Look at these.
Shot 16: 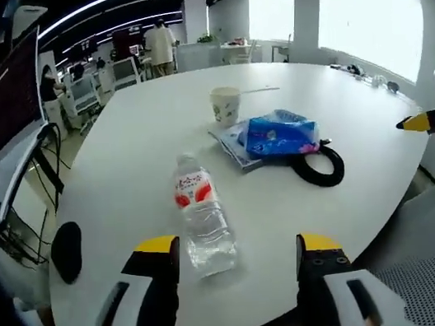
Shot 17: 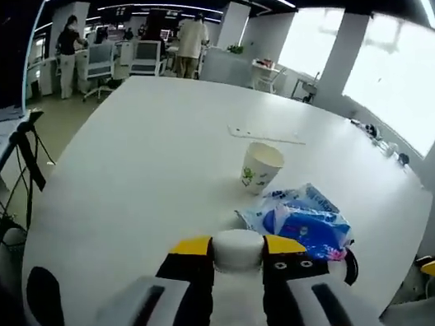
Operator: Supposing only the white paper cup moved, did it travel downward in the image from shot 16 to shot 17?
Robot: yes
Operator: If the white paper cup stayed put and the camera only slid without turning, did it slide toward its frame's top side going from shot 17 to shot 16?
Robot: no
